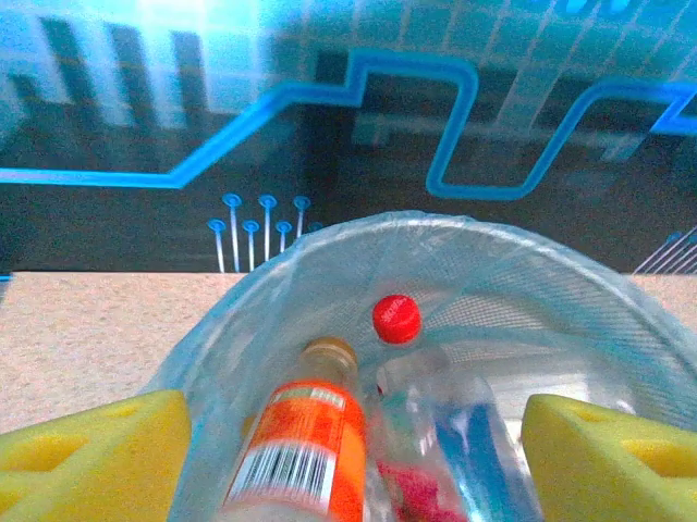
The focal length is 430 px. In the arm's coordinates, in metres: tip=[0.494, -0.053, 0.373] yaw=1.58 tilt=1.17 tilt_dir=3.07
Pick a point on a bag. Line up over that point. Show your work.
Bag: at (490, 283)
Where the gripper would land: (313, 491)
Offset right in the image ≈ 0.101 m
Offset up in the image ≈ 0.121 m
Image right, in the arm's axes = (cos(yaw), sin(yaw)) = (cos(1.58), sin(1.58)) = (-0.009, 1.000)
Image up, in the arm's axes = (-sin(yaw), cos(yaw)) = (-1.000, -0.009)
Move = offset right * image right + offset up * image up = 0.101 * (-0.009, 1.000) + 0.121 * (-1.000, -0.009) = (-0.122, 0.100) m
Goal = tip + move = (0.494, -0.053) + (-0.122, 0.100) = (0.372, 0.047) m
Distance to move = sqrt((-0.122)^2 + 0.100^2) = 0.158 m
Lined up before moving (within 0.02 m)? 0.158 >= 0.02, so no
